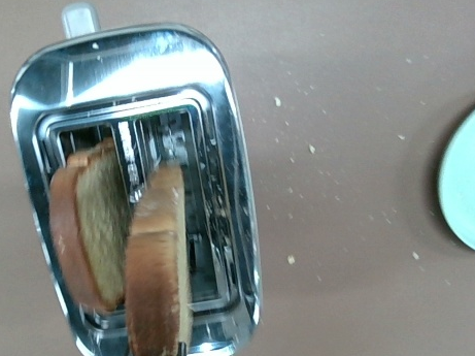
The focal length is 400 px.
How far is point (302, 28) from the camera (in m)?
0.408
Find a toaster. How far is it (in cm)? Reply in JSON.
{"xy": [143, 86], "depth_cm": 24.9}
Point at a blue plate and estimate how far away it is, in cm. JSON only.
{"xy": [473, 167], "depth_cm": 44.0}
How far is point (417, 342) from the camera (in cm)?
51.0
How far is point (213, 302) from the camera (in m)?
0.296
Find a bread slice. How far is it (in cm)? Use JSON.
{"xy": [89, 208], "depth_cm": 25.0}
